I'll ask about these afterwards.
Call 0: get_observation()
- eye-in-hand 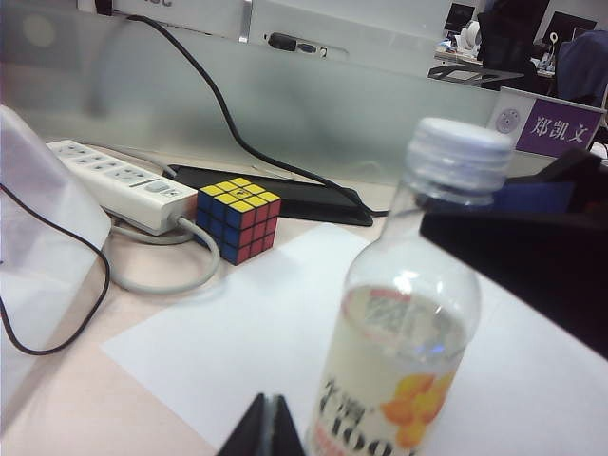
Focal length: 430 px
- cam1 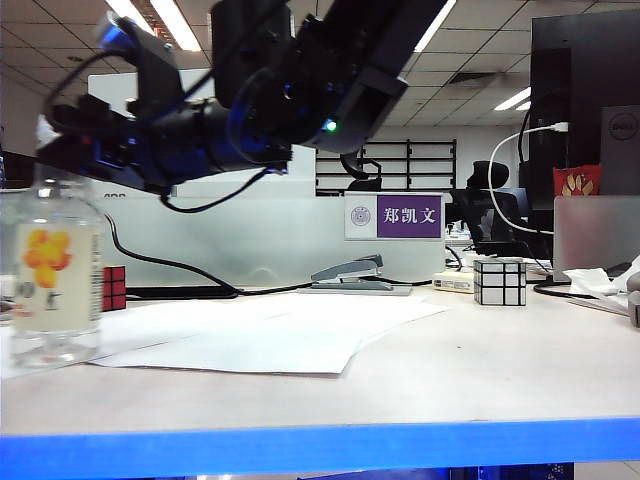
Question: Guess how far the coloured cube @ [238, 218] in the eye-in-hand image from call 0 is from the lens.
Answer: Roughly 38.4 cm from the viewpoint.

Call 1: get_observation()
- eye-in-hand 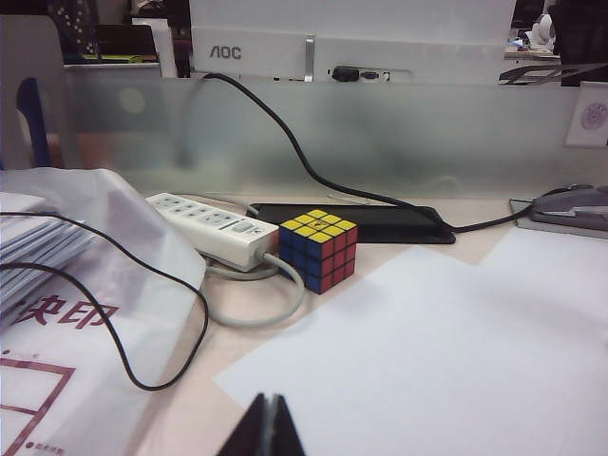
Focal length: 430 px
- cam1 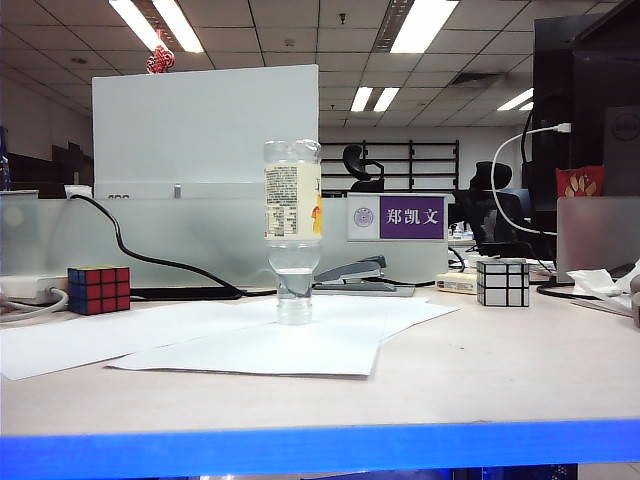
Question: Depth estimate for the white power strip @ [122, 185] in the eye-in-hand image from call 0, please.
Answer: Around 41.1 cm.

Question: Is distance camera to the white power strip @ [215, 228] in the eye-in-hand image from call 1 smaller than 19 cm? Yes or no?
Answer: no

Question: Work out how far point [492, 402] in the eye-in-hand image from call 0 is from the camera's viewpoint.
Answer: Somewhere near 32.0 cm.

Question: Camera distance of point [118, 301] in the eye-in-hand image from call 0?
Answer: Estimated at 33.4 cm.

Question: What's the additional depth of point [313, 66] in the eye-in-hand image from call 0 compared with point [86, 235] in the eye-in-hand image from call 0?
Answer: Around 24.0 cm, I think.

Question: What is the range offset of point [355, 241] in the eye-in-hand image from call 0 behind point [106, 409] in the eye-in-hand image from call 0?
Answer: Point [355, 241] in the eye-in-hand image from call 0 is 24.0 cm farther back.

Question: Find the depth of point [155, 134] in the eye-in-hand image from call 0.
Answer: Its depth is about 59.5 cm.

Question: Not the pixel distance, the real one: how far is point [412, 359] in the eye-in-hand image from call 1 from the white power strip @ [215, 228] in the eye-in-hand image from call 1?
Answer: It's about 23.3 cm.

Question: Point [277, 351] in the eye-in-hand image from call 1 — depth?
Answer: It's roughly 34.8 cm from the lens.

